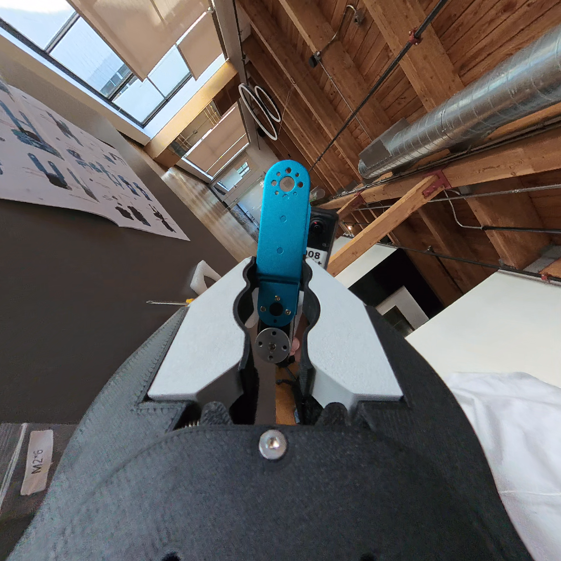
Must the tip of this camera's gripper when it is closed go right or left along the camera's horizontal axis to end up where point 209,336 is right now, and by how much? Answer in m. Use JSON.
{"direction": "left", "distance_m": 0.024}

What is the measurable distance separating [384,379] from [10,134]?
444mm

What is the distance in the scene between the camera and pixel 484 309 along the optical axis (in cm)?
252.8

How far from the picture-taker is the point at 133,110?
4.89 metres

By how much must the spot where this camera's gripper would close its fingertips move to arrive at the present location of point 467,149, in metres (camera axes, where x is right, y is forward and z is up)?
(1.767, 2.068, 1.220)

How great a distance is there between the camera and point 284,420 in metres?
2.05

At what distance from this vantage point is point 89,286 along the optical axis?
0.23 meters

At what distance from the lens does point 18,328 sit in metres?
0.16

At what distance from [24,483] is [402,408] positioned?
18.1cm

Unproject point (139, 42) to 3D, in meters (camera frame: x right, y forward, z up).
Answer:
(-2.188, 3.652, 3.688)

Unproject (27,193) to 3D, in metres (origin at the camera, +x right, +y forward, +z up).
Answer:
(-0.257, 0.239, 0.088)

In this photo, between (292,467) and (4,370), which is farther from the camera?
(4,370)

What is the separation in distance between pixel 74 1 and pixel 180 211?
14.203 ft

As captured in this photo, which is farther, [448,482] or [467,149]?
[467,149]

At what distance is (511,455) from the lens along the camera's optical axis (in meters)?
0.25

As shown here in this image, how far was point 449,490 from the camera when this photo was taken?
44 millimetres

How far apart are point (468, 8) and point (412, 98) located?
96.4cm

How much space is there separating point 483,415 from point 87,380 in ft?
1.39

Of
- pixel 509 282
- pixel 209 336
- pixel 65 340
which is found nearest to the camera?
pixel 209 336

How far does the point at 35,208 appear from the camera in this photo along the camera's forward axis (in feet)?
0.80

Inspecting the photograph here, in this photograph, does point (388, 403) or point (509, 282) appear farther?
point (509, 282)

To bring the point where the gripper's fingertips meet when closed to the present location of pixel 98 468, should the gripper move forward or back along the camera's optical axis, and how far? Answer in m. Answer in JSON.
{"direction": "back", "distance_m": 0.103}

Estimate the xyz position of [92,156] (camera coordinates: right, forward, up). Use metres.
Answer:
(-0.347, 0.433, 0.228)

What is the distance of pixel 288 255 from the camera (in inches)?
5.05

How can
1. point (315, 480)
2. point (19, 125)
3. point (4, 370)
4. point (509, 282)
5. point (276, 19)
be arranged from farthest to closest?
point (276, 19) → point (509, 282) → point (19, 125) → point (4, 370) → point (315, 480)

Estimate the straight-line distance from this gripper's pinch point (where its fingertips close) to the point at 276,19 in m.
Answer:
5.79

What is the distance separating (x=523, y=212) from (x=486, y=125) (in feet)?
4.72
